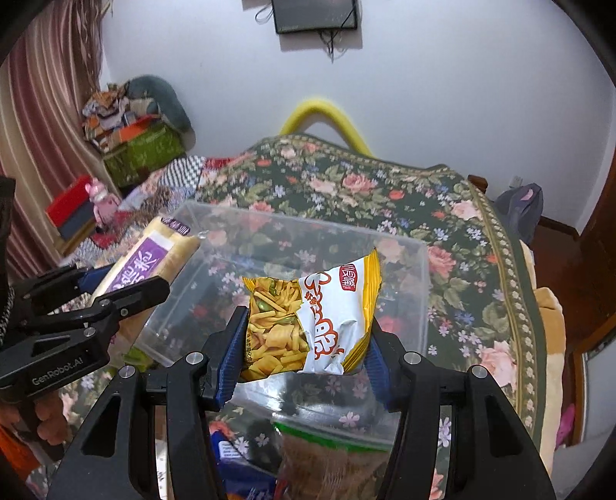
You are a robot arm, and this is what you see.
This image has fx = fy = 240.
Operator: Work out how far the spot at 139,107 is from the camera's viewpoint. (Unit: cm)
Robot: 105.4 cm
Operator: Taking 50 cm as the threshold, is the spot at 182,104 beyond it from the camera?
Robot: Yes
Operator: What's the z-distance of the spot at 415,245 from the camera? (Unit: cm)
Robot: 18.2 cm
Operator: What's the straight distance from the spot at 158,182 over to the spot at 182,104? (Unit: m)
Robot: 0.807 m
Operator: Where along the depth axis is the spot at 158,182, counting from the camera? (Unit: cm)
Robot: 84.9 cm
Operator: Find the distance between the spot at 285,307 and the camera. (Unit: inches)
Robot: 4.1 in
